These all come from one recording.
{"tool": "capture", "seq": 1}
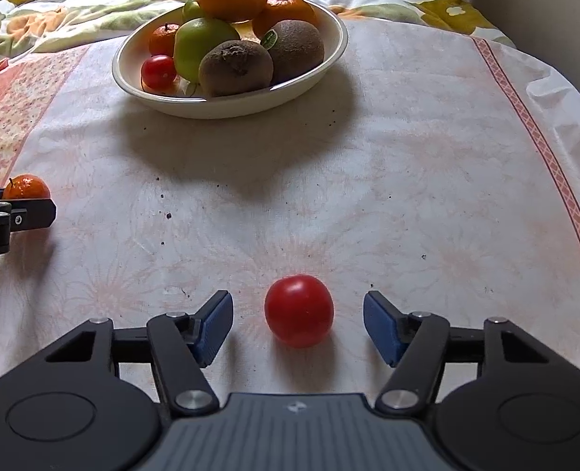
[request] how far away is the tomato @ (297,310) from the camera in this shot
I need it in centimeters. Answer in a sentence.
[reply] In this image, the depth of the tomato @ (297,310) is roughly 14.8 cm.
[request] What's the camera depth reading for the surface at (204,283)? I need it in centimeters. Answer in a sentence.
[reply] The surface at (204,283) lies at roughly 17.9 cm from the camera.
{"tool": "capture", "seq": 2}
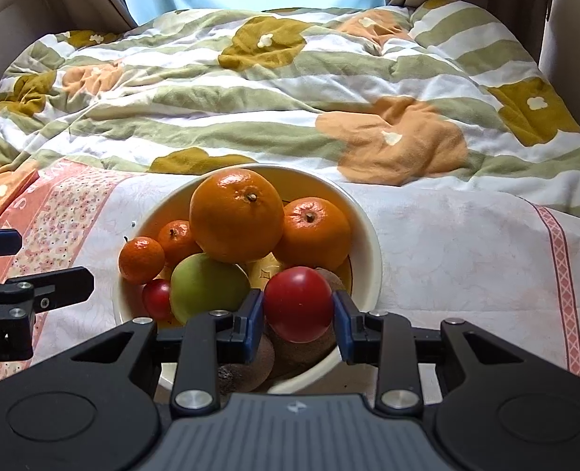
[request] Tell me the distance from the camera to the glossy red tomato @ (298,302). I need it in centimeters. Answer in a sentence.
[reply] The distance from the camera to the glossy red tomato @ (298,302) is 13.1 cm.
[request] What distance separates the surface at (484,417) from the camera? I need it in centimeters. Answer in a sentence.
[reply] From where the picture was taken, the surface at (484,417) is about 4.8 cm away.
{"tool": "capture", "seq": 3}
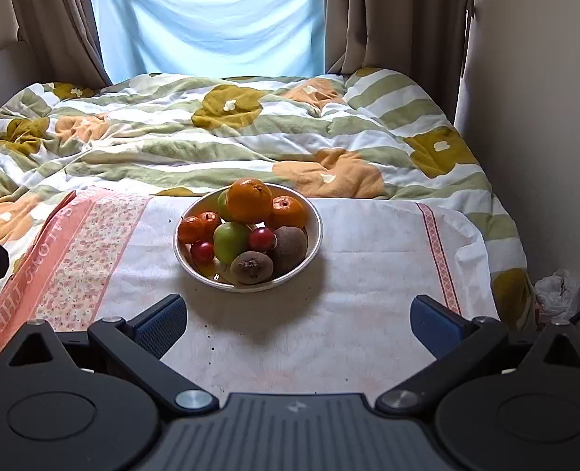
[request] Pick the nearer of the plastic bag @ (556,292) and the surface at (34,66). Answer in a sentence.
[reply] Between the plastic bag @ (556,292) and the surface at (34,66), the one more in the foreground is the plastic bag @ (556,292).
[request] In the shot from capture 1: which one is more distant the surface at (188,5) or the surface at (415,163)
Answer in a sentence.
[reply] In terms of distance to the camera, between the surface at (188,5) and the surface at (415,163) the larger belongs to the surface at (188,5).
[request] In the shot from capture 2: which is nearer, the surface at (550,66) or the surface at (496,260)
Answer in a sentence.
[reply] From the camera's viewpoint, the closer of the surface at (550,66) and the surface at (496,260) is the surface at (496,260).
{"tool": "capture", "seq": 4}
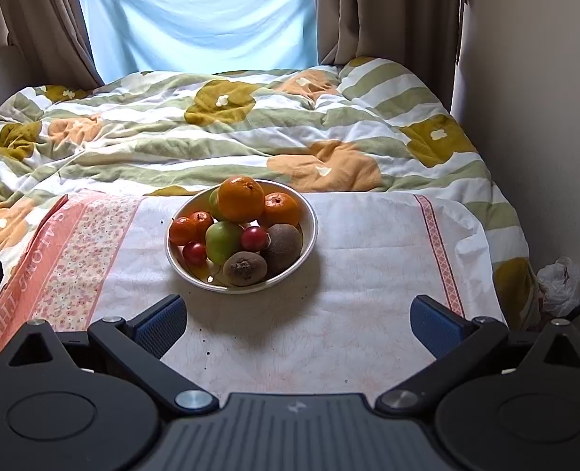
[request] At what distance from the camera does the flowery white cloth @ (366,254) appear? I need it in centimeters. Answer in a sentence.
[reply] The flowery white cloth @ (366,254) is at a depth of 45.0 cm.
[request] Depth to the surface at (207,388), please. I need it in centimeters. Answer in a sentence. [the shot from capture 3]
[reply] In camera coordinates, the surface at (207,388) has a depth of 33.8 cm.
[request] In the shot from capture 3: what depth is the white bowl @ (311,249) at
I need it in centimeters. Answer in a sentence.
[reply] The z-distance from the camera to the white bowl @ (311,249) is 44.7 cm.
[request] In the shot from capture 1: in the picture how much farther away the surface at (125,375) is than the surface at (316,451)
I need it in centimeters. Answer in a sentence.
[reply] The distance from the camera to the surface at (125,375) exceeds that to the surface at (316,451) by 9.6 cm.
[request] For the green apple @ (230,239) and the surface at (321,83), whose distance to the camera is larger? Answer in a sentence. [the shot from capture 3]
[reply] Of the green apple @ (230,239) and the surface at (321,83), the more remote from the camera is the surface at (321,83).
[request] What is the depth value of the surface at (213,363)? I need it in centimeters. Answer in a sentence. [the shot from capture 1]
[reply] The surface at (213,363) appears at a camera distance of 15.8 cm.
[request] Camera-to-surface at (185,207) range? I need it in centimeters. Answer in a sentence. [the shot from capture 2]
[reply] Seen from the camera, the surface at (185,207) lies at a depth of 29.5 cm.
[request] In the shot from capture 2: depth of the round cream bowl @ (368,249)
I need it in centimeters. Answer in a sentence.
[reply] From the look of it, the round cream bowl @ (368,249) is 23.8 cm from the camera.
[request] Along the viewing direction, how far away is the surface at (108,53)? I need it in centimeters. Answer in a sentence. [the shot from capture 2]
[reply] From the look of it, the surface at (108,53) is 100.3 cm from the camera.
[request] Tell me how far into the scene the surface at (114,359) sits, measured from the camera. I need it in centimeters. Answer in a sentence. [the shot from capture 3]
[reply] The depth of the surface at (114,359) is 7.1 cm.
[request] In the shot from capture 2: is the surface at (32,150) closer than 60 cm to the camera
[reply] nope
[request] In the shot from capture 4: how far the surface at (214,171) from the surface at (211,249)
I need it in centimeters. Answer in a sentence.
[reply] The distance of the surface at (214,171) from the surface at (211,249) is about 49.6 cm.
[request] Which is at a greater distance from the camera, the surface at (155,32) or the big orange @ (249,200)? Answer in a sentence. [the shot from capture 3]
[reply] Between the surface at (155,32) and the big orange @ (249,200), the more distant from the lens is the surface at (155,32).
